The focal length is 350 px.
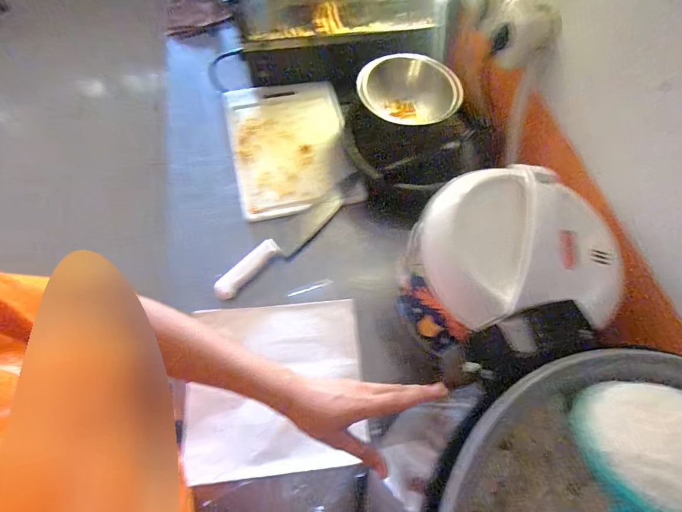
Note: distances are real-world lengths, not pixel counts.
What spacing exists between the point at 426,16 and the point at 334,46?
202mm

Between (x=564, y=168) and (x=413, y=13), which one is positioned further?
(x=413, y=13)

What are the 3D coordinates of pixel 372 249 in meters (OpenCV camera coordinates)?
(0.060, -0.012, 0.661)

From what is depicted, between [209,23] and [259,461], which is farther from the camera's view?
[209,23]

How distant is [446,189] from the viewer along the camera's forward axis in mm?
484

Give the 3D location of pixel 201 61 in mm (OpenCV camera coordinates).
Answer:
(-328, -456, 813)

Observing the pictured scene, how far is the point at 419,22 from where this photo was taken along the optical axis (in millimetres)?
741

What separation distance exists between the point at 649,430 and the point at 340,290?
1.489 ft

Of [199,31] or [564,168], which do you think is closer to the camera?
[564,168]

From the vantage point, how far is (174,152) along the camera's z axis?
29.81 inches

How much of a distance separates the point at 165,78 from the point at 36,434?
76.8 cm

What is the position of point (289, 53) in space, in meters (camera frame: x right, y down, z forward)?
(-0.113, -0.441, 0.757)

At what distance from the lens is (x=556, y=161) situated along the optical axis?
0.627 m

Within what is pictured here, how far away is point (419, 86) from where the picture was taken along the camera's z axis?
2.349 ft

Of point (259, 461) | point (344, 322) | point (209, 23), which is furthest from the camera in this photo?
point (209, 23)

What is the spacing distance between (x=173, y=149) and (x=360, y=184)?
16.57 inches

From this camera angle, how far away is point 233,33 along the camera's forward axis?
89.7cm

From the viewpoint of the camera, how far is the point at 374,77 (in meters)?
0.702

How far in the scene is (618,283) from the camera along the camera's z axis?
41.6 centimetres

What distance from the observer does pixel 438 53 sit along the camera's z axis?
79.4 centimetres

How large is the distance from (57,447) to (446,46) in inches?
40.00

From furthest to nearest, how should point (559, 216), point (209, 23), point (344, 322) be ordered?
point (209, 23)
point (344, 322)
point (559, 216)

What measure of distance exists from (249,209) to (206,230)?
0.092m
